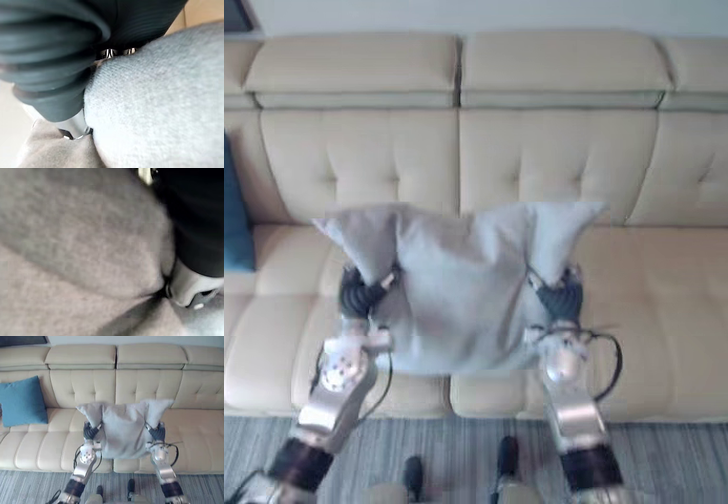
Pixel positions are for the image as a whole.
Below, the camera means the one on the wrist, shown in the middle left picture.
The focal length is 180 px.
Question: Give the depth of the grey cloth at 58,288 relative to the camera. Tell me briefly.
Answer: About 6.5 cm.

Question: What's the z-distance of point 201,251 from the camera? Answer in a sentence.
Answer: Its depth is about 6.2 cm.

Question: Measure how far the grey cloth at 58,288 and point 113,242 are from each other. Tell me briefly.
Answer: Somewhere around 2.4 cm.

